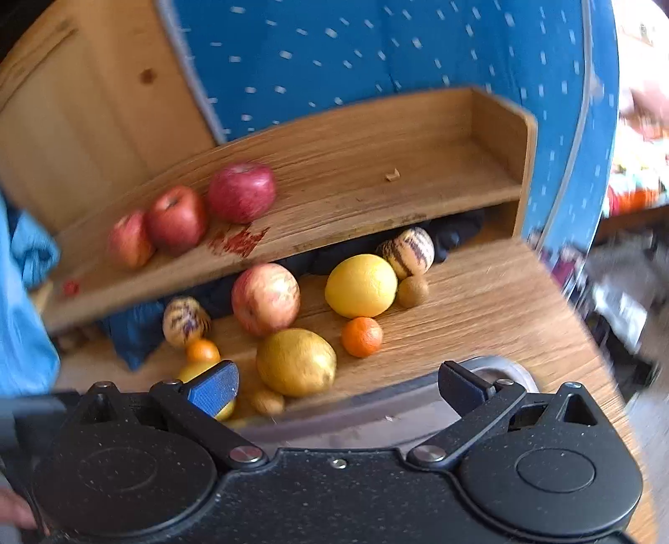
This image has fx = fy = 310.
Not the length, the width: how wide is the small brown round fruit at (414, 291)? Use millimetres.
Just about 28 mm.

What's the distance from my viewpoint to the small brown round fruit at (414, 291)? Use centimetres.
It's 27.0 cm away.

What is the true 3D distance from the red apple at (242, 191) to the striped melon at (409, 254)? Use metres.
About 0.163 m, straight-line.

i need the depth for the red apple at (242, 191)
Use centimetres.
Estimated at 27.0 cm.

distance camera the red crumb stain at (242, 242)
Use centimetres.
I'd say 29.2 cm.

